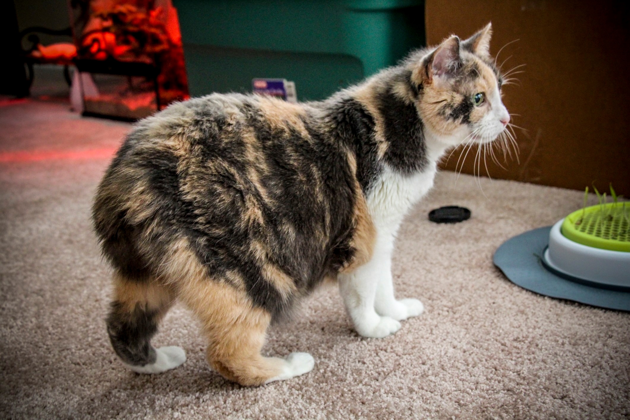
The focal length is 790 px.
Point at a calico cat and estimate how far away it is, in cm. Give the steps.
Position in the image: (282, 203)
Endpoints: (108, 317), (499, 77)
Span in pixels = sqrt((499 - 108)^2 + (317 - 77)^2) = 459 px
Real span ≈ 44.0 cm
Distance from the camera = focal length * real span / span in pixels = 790 * 44.0 / 459 = 75.7 cm
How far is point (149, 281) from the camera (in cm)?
73.5
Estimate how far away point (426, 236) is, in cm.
109.3
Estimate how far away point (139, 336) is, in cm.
77.7
